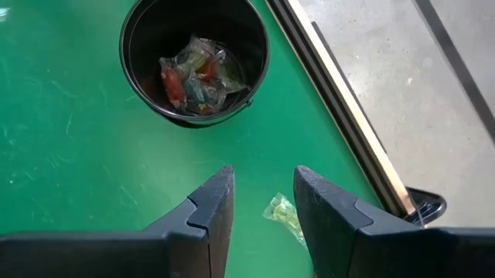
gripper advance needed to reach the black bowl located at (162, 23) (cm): 22.1
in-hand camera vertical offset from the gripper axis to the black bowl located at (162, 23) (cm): up 7.7
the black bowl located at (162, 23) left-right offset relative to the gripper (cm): left 10.7
